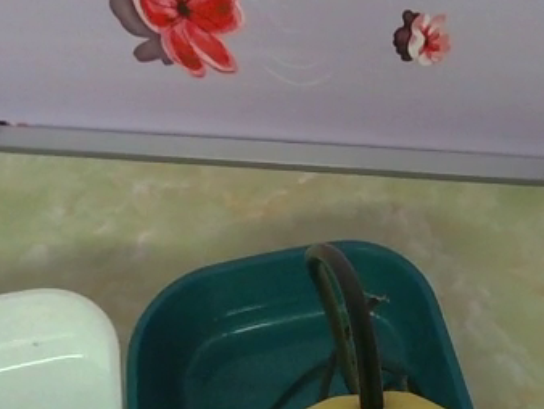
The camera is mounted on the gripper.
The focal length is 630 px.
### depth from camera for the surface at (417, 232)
About 42.7 cm.

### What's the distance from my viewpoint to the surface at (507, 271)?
Close to 40.2 cm.

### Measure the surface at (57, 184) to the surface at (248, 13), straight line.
Looks like 19.5 cm.

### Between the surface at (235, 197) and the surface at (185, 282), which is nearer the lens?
The surface at (185, 282) is closer.

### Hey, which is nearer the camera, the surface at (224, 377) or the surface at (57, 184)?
Looks like the surface at (224, 377).

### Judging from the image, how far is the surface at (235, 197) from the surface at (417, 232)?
About 13.3 cm.

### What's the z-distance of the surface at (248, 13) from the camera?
Close to 40.7 cm.

